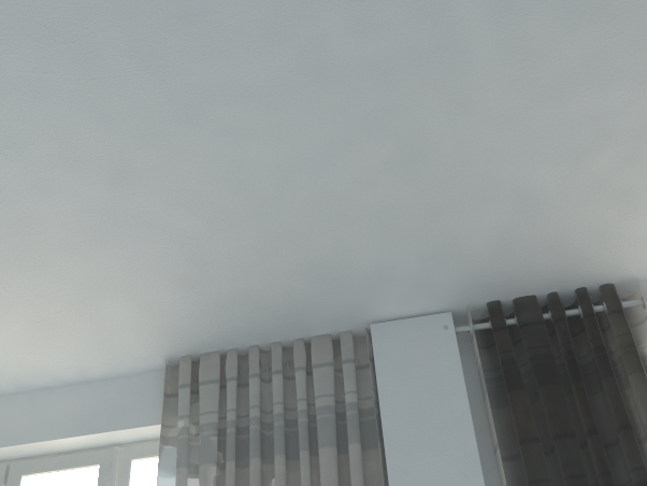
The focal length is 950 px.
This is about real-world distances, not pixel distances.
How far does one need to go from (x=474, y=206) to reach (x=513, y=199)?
157 mm

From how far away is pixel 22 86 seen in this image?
3353 mm

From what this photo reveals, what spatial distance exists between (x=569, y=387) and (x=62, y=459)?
2330 mm

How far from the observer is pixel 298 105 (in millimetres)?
3485

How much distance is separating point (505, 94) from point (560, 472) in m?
1.51

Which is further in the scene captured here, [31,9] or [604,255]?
[604,255]

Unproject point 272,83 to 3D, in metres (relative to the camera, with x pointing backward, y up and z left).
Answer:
(-3.41, 0.57, 0.18)

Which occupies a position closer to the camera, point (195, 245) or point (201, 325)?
point (195, 245)

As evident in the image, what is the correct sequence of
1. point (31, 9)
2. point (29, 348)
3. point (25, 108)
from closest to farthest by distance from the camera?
point (31, 9) < point (25, 108) < point (29, 348)

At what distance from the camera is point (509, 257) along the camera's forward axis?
4129 mm

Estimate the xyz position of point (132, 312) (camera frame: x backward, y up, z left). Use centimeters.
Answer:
(-424, -31, 85)

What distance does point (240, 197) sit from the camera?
3.79 m

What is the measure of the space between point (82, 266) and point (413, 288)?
1440 mm

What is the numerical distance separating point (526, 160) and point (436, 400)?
1070 mm

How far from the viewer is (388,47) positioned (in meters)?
3.33

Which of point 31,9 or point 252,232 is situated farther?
point 252,232

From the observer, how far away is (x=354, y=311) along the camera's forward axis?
14.2 feet

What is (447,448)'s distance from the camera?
385 centimetres

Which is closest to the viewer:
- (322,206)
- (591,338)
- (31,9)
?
(31,9)

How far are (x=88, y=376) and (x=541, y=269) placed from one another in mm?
2184

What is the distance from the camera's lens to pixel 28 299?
4.14 meters

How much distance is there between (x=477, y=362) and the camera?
415 cm

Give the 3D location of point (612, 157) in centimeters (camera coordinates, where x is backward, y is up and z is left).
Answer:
(-375, 33, -112)
